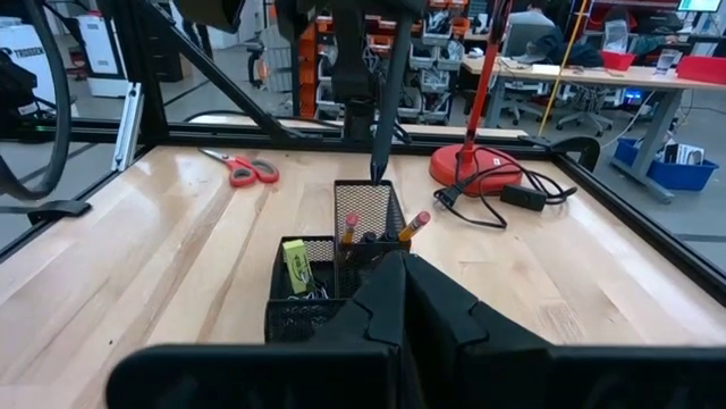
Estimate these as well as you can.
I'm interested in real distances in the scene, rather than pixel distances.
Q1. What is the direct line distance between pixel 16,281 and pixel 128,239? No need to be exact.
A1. 97 millimetres

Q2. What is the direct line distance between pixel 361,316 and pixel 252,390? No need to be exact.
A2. 34 millimetres

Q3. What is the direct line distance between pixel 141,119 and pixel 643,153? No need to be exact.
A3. 2982 millimetres

